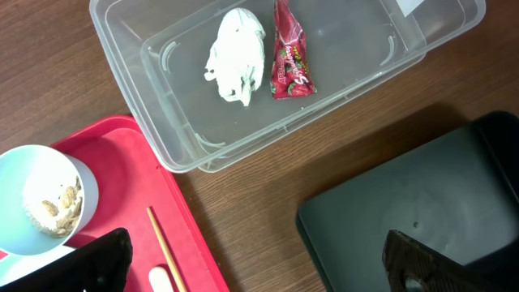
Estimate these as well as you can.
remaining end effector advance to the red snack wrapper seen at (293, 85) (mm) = 240
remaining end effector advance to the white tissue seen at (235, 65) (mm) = 242
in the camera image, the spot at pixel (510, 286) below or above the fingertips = below
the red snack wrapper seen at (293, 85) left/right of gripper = right
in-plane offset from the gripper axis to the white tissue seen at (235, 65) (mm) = left by 26; up by 29
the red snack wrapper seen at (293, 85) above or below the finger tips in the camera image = above
